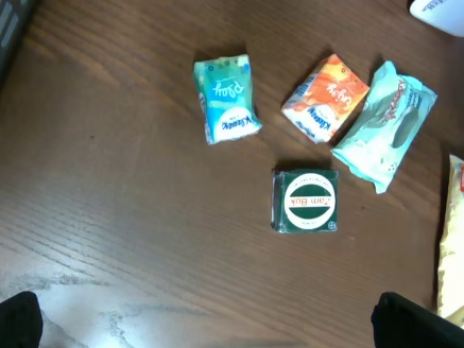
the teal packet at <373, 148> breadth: 5.6 centimetres
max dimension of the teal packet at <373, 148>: 11.1 centimetres
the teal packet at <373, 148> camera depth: 34.0 centimetres
